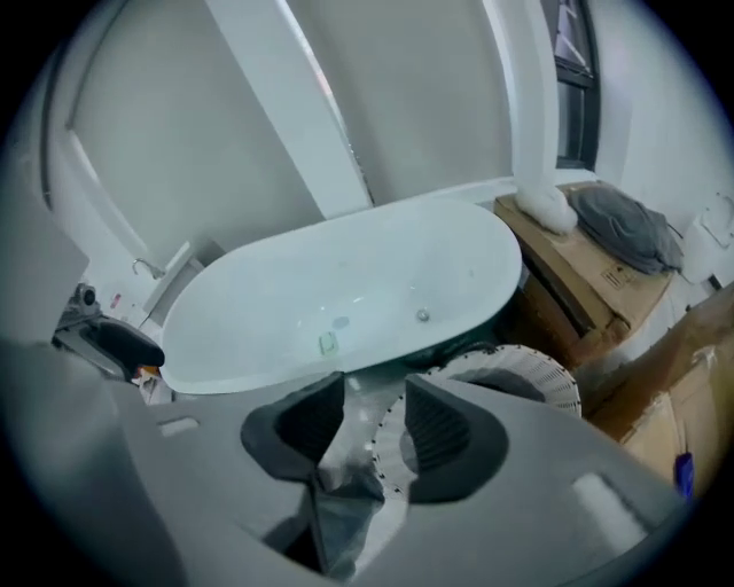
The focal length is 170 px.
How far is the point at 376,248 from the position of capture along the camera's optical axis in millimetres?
761

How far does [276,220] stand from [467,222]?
0.964 m

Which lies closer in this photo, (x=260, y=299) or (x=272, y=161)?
(x=272, y=161)

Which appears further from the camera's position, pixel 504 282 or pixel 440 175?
pixel 440 175

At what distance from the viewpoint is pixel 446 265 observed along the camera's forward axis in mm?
681

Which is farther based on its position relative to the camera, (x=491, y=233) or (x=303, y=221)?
(x=303, y=221)

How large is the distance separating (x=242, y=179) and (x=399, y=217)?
84.1 cm

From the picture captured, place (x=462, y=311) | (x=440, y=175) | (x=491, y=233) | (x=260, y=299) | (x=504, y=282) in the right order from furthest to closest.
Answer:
(x=260, y=299) → (x=440, y=175) → (x=462, y=311) → (x=491, y=233) → (x=504, y=282)

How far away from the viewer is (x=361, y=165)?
27.66 inches

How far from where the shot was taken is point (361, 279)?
881 millimetres

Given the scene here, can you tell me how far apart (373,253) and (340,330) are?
421 millimetres

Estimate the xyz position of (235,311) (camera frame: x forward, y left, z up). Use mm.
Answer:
(761, 685, -111)

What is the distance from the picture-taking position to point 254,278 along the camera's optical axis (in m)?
0.810

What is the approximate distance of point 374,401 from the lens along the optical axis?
0.569 meters

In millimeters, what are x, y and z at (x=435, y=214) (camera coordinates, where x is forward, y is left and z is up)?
(600, -250, 283)

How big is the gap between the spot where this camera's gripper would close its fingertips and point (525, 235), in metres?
0.516

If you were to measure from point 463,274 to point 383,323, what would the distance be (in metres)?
0.431

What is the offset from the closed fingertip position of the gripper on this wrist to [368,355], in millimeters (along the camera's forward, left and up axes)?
(184, -7, -63)

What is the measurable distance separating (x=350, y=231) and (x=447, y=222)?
15.33 inches

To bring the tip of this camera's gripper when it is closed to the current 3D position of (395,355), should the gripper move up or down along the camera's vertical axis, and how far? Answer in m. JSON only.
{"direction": "down", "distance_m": 0.059}

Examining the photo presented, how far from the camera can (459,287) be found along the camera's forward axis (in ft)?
2.081

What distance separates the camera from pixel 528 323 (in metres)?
0.402

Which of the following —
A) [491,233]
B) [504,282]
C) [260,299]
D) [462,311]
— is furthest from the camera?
[260,299]

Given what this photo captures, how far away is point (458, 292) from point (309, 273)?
69.8 cm

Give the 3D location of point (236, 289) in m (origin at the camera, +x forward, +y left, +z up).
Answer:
(0.783, 0.694, 0.002)

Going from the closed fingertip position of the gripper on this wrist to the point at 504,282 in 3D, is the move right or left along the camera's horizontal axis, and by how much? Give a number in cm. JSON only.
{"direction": "right", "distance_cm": 30.3}

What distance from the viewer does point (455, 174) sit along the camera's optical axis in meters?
0.730
